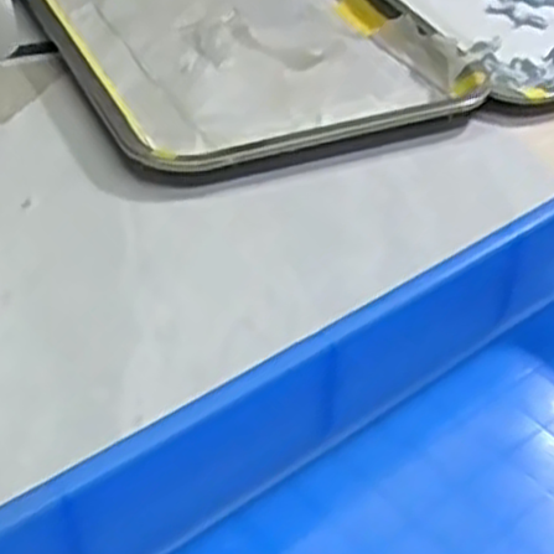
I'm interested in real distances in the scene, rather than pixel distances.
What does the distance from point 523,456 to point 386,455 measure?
0.062 metres

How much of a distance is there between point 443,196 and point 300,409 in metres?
0.244

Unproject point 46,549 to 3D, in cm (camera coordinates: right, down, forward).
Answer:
(-8.0, 9.5, 32.1)

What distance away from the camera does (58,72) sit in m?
0.658

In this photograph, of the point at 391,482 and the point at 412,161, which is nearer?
the point at 391,482

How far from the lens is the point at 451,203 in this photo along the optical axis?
575mm

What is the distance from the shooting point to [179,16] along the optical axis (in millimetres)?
731

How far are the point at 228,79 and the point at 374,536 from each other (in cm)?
37.7

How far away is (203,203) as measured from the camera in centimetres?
54.4

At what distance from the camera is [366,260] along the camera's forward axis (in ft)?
1.700

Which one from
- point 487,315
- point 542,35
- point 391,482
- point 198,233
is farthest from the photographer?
point 542,35

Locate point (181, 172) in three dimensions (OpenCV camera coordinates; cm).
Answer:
(-5.6, -6.1, 56.1)

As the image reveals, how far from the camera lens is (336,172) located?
57.3 centimetres

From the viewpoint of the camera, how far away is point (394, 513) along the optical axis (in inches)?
15.08

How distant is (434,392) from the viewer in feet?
1.432

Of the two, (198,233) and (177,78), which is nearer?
(198,233)

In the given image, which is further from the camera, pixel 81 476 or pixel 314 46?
pixel 314 46

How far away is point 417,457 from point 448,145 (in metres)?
0.263

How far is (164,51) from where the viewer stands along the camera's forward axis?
0.691m

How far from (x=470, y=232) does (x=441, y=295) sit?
0.150 meters

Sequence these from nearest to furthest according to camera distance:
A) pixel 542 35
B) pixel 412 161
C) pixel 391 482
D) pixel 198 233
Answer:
pixel 391 482 < pixel 198 233 < pixel 412 161 < pixel 542 35

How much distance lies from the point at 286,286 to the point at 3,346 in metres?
0.147

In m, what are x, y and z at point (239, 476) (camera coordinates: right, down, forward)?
(-0.015, 0.081, 0.373)
